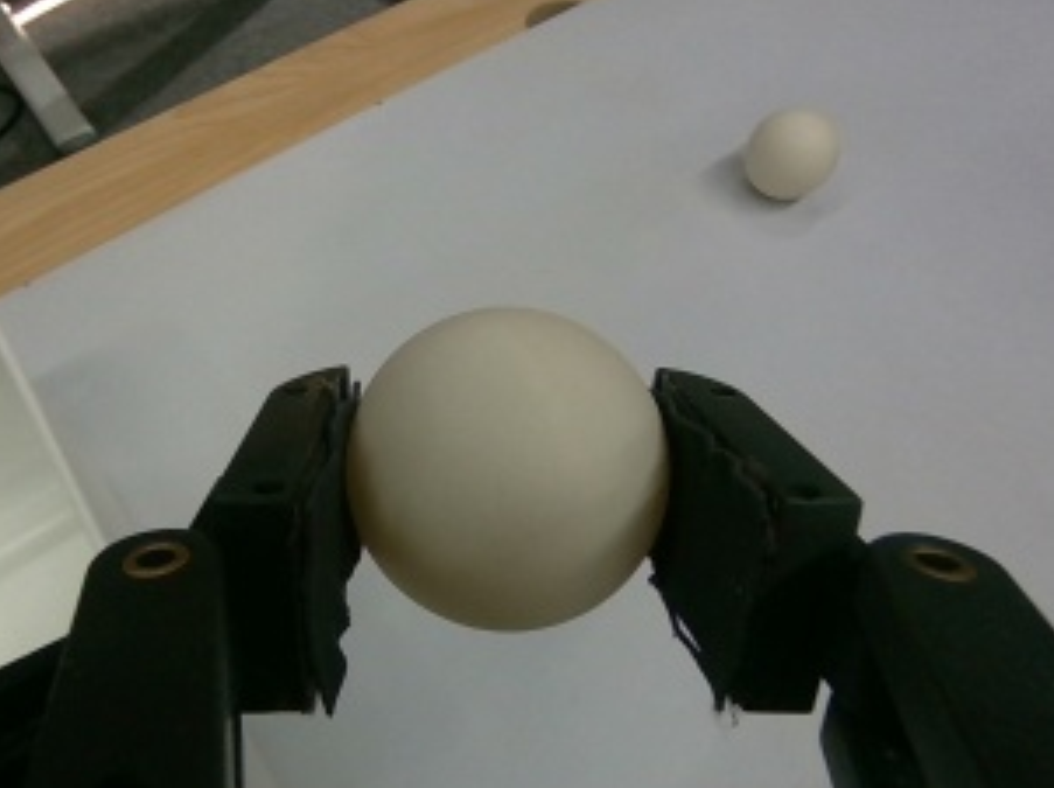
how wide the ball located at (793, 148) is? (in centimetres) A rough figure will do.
approx. 4 cm
